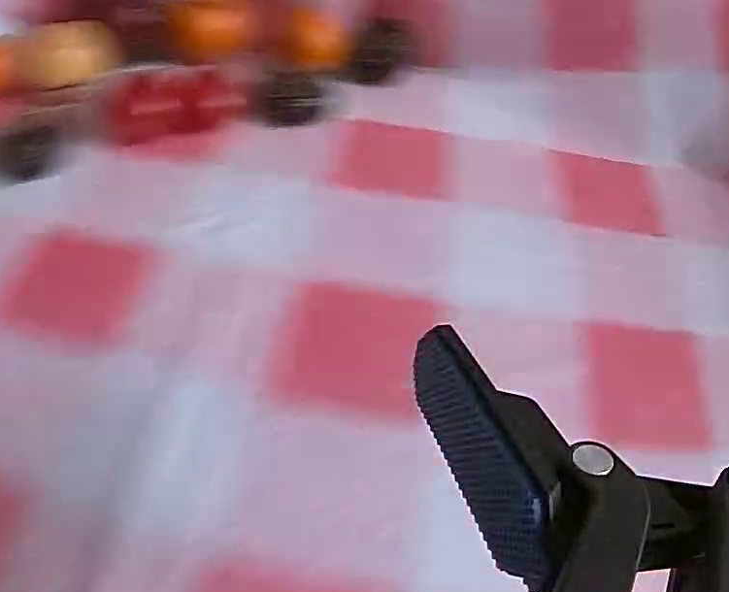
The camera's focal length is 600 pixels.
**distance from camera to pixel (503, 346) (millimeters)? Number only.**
230

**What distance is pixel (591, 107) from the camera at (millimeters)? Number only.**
322

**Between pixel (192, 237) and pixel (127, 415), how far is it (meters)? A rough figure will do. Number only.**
0.09

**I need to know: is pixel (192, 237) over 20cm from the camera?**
Yes.

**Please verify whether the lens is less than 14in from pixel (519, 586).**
Yes.

